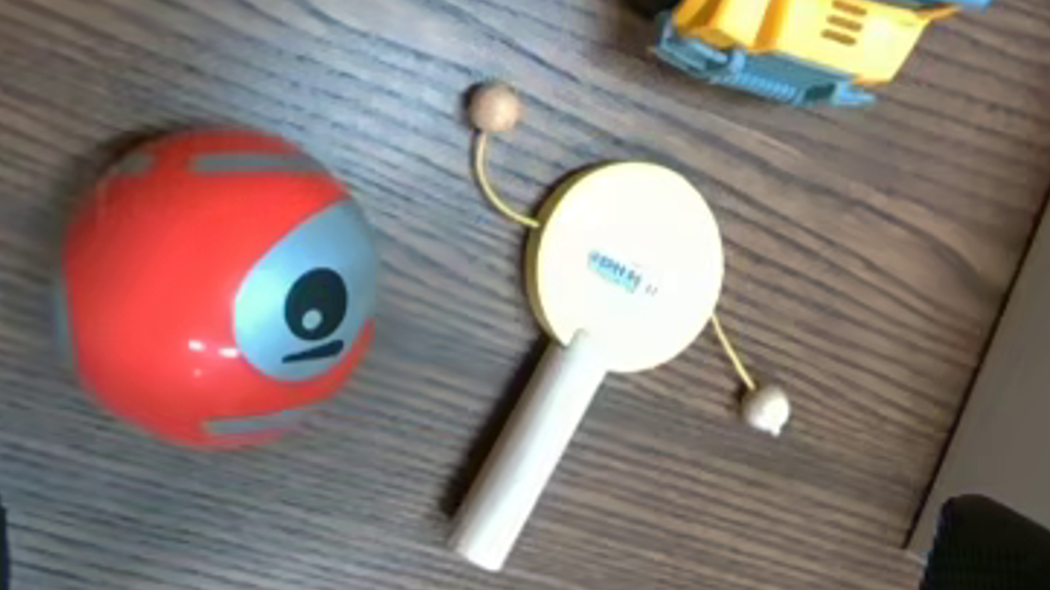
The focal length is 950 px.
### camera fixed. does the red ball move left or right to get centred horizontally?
right

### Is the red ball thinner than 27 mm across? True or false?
false

